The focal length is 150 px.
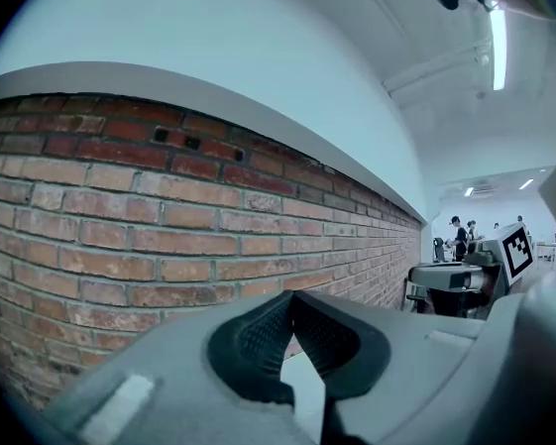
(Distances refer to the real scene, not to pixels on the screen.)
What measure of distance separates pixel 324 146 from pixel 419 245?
8.663 feet

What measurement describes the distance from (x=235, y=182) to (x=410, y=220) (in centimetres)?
198.3

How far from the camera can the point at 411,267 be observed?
1423mm

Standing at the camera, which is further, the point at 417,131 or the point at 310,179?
the point at 417,131

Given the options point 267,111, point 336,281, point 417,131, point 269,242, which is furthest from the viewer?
point 417,131

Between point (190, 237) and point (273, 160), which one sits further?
point (273, 160)

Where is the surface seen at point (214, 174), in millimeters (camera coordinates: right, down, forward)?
(-152, -113, 336)

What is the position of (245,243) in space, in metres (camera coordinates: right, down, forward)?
(-0.082, 0.052, 0.370)

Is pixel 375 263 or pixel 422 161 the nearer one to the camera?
pixel 375 263

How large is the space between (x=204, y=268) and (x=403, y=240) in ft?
5.383

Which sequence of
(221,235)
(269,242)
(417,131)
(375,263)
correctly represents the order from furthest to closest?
(417,131) → (375,263) → (269,242) → (221,235)

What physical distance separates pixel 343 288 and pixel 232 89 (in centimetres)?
74.4

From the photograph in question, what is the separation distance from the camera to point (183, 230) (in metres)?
0.296

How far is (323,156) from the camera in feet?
1.437

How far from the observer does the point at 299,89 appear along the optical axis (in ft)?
1.023

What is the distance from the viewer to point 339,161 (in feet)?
1.499

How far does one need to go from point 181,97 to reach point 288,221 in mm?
406

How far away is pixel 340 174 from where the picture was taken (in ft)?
1.997

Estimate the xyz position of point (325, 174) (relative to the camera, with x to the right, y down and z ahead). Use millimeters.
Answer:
(185, -188, 552)

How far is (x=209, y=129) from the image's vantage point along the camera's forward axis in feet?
1.076

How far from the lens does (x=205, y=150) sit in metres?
0.325

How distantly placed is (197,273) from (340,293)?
1.793 ft

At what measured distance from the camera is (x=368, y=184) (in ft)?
2.081
